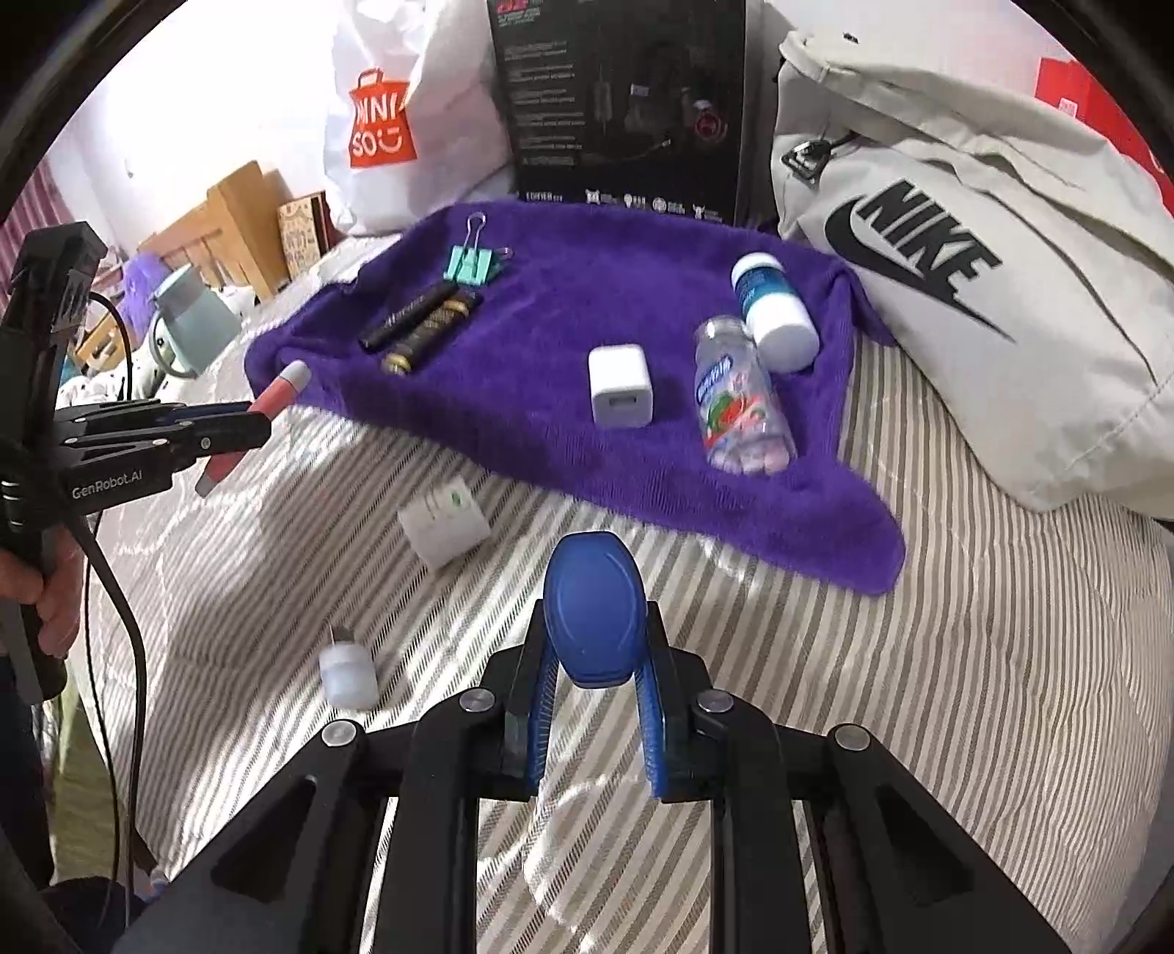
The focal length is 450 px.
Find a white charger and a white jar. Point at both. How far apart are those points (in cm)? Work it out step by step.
White charger: at (621, 386), depth ≈ 19.2 cm
White jar: at (445, 522), depth ≈ 16.9 cm
Difference across the image ≈ 9.1 cm
Depth difference = 19.2 - 16.9 = 2.3 cm
Straight-line distance = √(difference across the image² + depth difference²) = √(9.1² + 2.3²) = 9.4 cm
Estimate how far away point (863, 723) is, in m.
0.135
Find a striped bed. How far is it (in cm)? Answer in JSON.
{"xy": [954, 661], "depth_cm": 13.9}
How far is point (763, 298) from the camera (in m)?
0.213
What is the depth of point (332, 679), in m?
0.140
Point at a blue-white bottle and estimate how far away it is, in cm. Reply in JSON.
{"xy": [771, 309], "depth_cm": 20.6}
